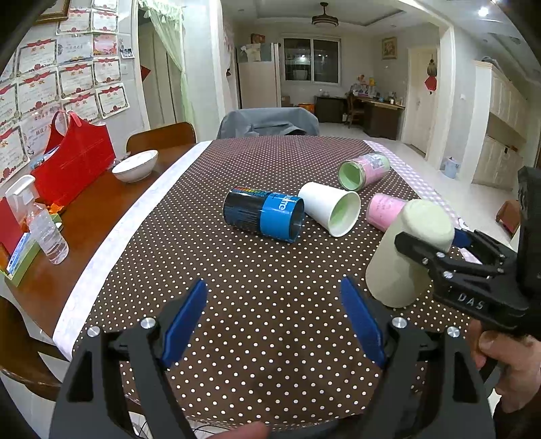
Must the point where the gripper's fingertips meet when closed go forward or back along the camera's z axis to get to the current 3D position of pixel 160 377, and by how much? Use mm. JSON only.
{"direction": "back", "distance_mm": 87}

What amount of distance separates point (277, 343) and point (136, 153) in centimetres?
114.7

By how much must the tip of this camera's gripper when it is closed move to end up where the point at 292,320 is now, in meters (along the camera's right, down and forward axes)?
(0.023, 0.069, 0.080)

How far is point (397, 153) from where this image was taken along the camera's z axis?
9.088 ft

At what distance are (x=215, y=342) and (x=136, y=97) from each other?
64.27 inches

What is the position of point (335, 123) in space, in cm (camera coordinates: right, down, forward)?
(146.8, -235.4, 421.8)

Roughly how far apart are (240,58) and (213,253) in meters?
3.923

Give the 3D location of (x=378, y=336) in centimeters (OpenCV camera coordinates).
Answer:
(4.1, 4.2, 6.3)

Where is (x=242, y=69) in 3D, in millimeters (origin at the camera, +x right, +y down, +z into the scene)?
(-526, -2793, 2920)

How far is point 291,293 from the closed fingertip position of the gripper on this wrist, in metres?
0.121

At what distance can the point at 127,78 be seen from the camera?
0.885 metres

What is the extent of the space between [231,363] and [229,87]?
10.145 feet

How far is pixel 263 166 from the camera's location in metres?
0.529

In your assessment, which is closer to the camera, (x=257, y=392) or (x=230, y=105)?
(x=257, y=392)

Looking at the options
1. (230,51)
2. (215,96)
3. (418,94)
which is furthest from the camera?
(418,94)

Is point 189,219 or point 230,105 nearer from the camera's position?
point 189,219

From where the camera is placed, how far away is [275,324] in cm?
20.8

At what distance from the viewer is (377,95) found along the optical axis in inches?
148.38

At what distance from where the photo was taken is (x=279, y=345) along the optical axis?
7.38 inches

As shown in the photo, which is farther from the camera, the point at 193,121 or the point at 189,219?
the point at 193,121

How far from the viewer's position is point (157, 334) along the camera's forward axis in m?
0.064

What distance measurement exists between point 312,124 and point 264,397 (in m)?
1.053

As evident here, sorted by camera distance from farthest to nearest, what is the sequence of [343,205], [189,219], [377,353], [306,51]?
[306,51] > [189,219] > [343,205] > [377,353]

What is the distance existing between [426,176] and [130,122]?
10.565 feet

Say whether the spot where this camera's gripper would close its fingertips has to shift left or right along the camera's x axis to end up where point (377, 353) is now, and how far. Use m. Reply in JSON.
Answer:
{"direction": "right", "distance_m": 0.040}

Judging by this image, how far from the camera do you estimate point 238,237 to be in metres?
0.321

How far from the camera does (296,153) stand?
0.603 meters
